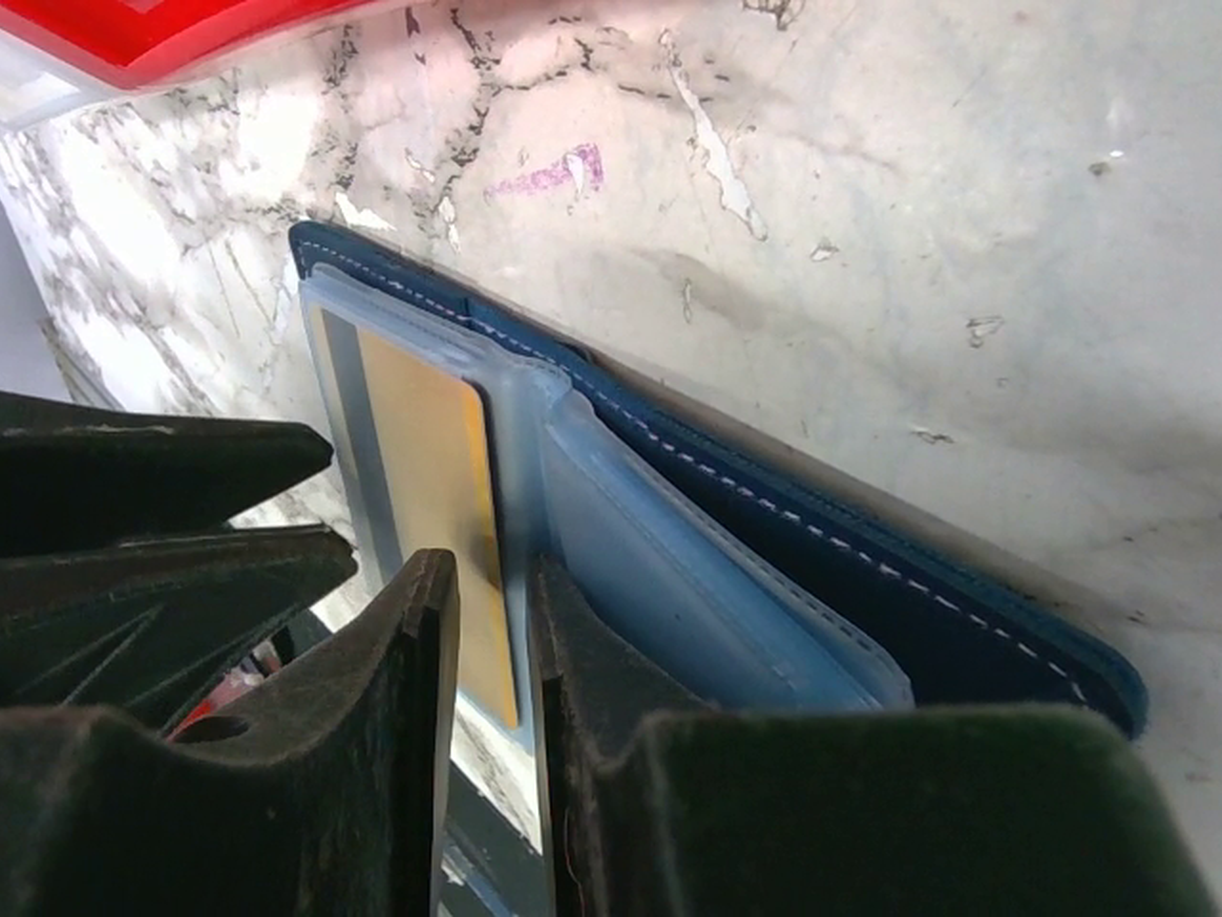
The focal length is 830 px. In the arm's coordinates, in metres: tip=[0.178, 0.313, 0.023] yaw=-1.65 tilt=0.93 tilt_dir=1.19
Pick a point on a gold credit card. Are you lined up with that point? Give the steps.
Gold credit card: pixel (422, 425)
Going straight down, the gripper lands at: (492, 568)
Gap right in the image ≈ -0.018 m
Gap up in the image ≈ 0.023 m
Image right, in the arm's axes = (cos(yaw), sin(yaw)) = (cos(-1.65), sin(-1.65)) = (-0.079, -0.997)
Image up, in the arm's axes = (-sin(yaw), cos(yaw)) = (0.997, -0.079)
Move = gap right × image right + gap up × image up = -0.018 × (-0.079, -0.997) + 0.023 × (0.997, -0.079) = (0.024, 0.016) m
Target = tip + move = (0.178, 0.313) + (0.024, 0.016) = (0.202, 0.329) m
Distance to move = √(0.024² + 0.016²) = 0.029 m
Lined up (within 0.02 m)? 0.029 ≥ 0.02, so no
